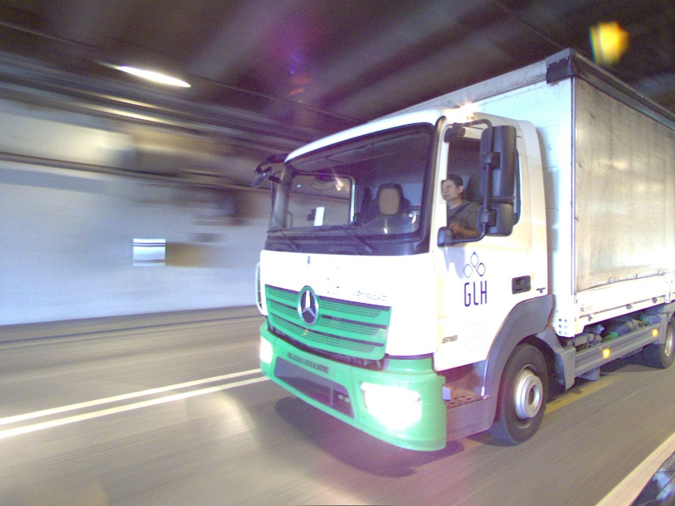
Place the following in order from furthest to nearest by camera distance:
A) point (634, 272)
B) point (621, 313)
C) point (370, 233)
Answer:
point (621, 313) → point (634, 272) → point (370, 233)

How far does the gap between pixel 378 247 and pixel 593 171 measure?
82.2 inches

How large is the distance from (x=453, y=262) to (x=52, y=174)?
27.0ft

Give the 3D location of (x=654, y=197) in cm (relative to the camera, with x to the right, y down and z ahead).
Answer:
(343, -58, 445)

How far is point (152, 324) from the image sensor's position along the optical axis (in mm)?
7616

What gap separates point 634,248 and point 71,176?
9216 millimetres

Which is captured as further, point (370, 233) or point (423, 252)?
point (370, 233)

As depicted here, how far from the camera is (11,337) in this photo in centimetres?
640

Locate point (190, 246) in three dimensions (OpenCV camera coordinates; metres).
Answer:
(-3.34, -0.15, 9.59)

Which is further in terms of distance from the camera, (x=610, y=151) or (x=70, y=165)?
(x=70, y=165)

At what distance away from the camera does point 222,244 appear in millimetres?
10047

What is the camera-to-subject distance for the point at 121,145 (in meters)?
8.52

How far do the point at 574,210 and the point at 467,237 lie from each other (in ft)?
4.35

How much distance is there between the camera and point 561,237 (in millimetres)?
3663

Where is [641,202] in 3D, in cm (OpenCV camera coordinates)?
(315, -50, 425)

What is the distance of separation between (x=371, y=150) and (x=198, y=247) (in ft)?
23.3

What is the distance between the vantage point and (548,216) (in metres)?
3.42

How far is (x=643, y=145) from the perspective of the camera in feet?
14.0

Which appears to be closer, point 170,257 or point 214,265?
point 170,257

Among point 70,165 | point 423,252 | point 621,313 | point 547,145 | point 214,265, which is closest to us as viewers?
point 423,252

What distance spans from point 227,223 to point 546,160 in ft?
25.6

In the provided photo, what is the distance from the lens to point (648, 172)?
432cm

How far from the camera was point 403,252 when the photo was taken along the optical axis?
287cm
